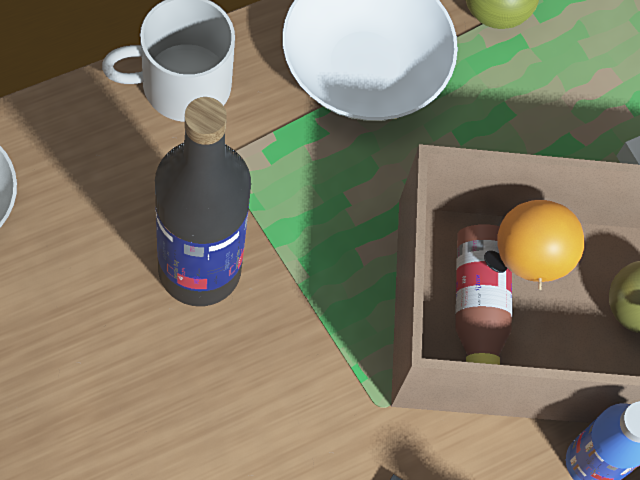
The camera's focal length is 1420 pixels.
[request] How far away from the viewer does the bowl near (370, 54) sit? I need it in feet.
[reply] 4.5 feet
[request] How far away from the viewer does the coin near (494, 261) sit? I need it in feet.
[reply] 4.1 feet
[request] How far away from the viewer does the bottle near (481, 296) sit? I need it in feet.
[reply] 4.1 feet
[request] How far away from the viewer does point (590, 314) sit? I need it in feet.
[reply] 4.3 feet
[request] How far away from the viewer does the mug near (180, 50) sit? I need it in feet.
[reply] 4.5 feet
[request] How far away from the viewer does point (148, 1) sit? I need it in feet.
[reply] 7.3 feet
